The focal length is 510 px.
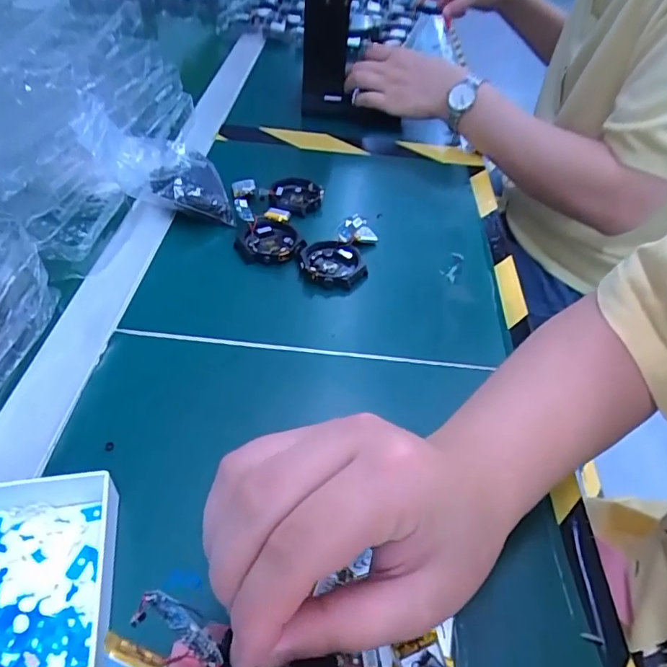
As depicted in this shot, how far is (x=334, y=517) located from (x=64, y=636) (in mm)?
160

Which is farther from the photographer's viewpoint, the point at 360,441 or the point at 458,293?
the point at 458,293

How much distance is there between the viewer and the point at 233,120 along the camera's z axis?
0.78 metres

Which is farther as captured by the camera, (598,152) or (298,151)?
(298,151)

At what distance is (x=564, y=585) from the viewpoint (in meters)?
0.26

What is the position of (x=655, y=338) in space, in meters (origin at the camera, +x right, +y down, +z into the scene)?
(0.177, 0.003, 0.278)

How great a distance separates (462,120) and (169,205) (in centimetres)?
32.9

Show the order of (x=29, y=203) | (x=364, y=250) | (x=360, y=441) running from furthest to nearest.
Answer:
(x=364, y=250)
(x=29, y=203)
(x=360, y=441)

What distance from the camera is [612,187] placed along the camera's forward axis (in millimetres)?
477

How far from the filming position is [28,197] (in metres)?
0.36

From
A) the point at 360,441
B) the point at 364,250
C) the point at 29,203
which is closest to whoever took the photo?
the point at 360,441

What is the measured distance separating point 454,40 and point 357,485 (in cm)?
85.6

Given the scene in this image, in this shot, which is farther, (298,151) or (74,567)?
(298,151)

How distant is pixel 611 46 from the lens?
1.668 ft

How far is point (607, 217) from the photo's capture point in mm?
497

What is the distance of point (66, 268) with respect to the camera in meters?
0.38

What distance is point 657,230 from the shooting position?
1.935 feet

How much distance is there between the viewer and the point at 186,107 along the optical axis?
552mm

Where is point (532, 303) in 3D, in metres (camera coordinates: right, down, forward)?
(0.271, -0.040, 0.687)

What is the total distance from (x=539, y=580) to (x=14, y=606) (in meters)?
0.25

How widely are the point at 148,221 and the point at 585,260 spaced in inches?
20.69

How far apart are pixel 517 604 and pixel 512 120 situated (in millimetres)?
469

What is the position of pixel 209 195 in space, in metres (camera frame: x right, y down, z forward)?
(-0.106, -0.117, 0.432)
